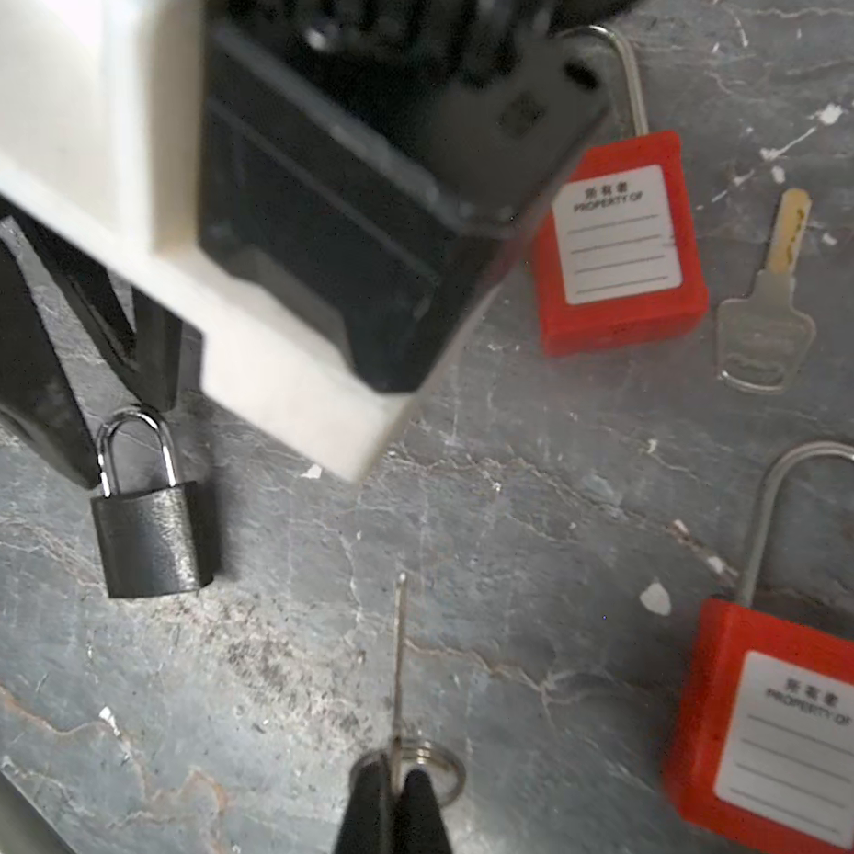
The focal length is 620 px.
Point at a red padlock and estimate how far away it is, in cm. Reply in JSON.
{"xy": [783, 758], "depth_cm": 13.1}
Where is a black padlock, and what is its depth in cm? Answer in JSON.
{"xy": [158, 548], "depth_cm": 17.6}
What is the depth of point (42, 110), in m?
0.06
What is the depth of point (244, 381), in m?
0.07
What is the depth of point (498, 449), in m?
0.17
